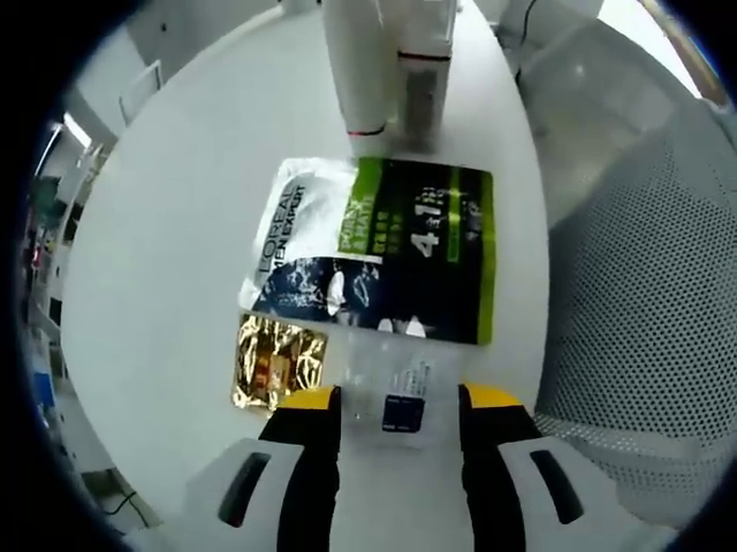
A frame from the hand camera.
The real-world distance between the gold foil sachet located at 276,365 and point 227,146 is approximately 21.7 cm.
Measured from the camera, point 489,112 is 17.3 cm away.
From the camera's viewpoint, the closer of point 259,242 and the dark label located at 399,399 is the dark label located at 399,399.
Relative to the camera, the gold foil sachet located at 276,365 sits at a depth of 13.0 cm.
From the look of it, point 227,146 is 17.7 cm from the camera.
